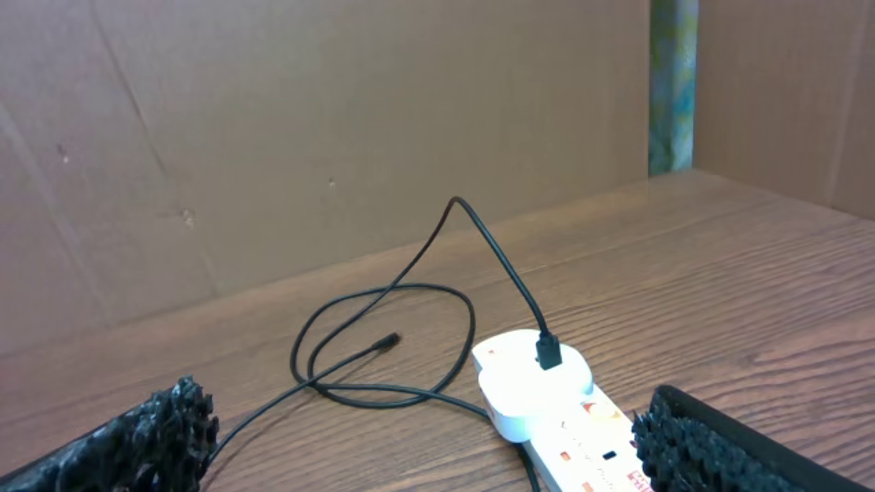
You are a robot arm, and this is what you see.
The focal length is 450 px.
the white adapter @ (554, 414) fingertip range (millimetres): 201
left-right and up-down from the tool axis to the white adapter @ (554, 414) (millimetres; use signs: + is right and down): 72, 135
